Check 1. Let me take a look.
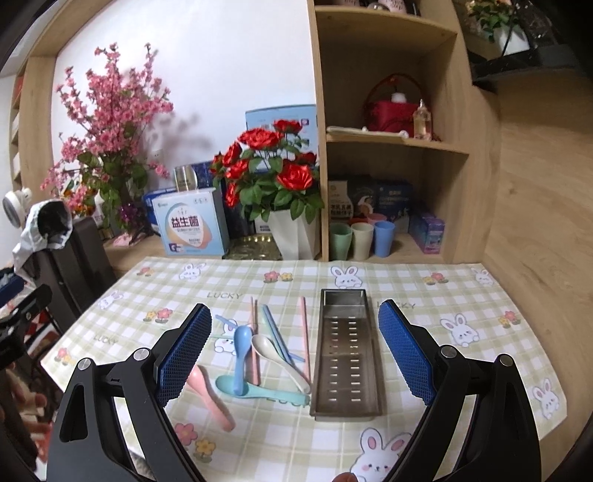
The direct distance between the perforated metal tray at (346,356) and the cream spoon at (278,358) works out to 4.7 inches.
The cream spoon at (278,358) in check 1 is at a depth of 14.5 inches.
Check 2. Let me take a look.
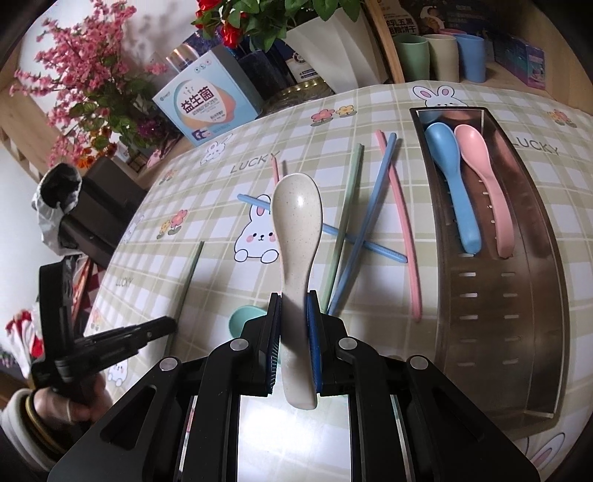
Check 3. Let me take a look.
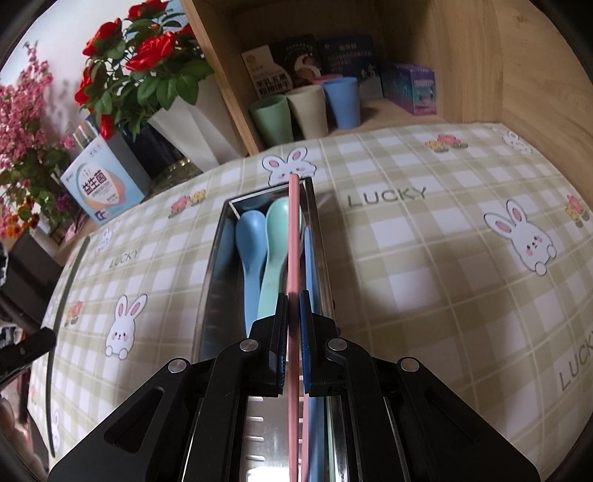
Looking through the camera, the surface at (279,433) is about 4.6 inches away.
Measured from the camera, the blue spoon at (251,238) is 8.8 inches away.
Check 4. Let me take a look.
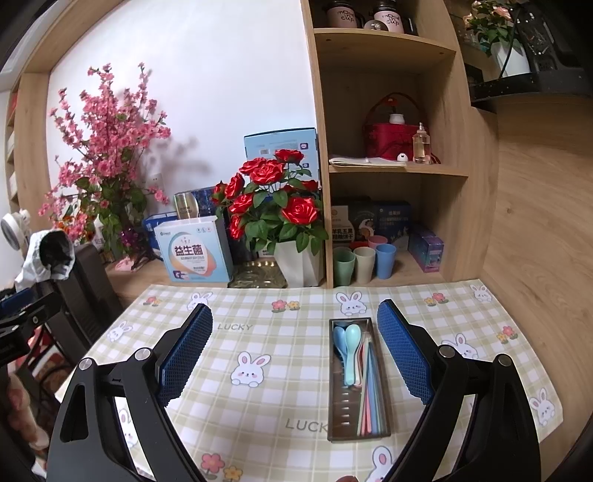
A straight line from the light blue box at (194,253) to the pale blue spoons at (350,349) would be 24.1 inches long.
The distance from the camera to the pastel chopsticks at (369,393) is 13.1 inches.
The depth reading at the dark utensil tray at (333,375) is 14.5 inches.
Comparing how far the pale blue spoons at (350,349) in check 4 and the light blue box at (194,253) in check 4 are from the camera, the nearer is the pale blue spoons.
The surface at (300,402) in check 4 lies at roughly 13.6 inches from the camera.
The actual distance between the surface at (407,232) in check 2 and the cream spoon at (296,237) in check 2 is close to 3.7 inches.
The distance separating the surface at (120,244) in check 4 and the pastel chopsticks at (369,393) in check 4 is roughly 47.7 inches.
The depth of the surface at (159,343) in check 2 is 9.0 inches.
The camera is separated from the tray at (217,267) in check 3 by 7.2 inches.
